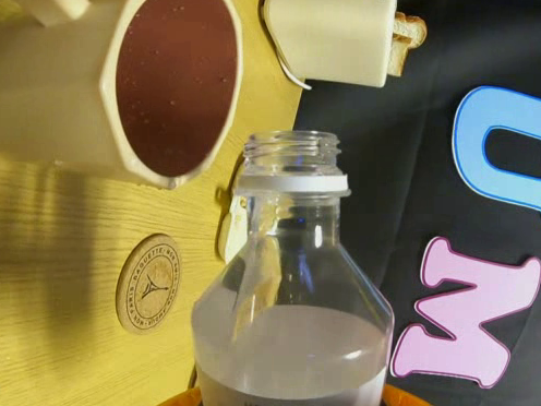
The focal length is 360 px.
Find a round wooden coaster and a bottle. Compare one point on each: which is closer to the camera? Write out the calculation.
Round wooden coaster: at (151, 275), depth ≈ 25.9 cm
Bottle: at (291, 313), depth ≈ 9.3 cm
Depths: 9.3 < 25.9
Answer: bottle
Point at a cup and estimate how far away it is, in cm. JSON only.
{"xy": [97, 82], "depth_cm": 5.8}
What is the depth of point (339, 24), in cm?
32.9
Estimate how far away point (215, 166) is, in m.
0.355
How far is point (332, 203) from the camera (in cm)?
9.9
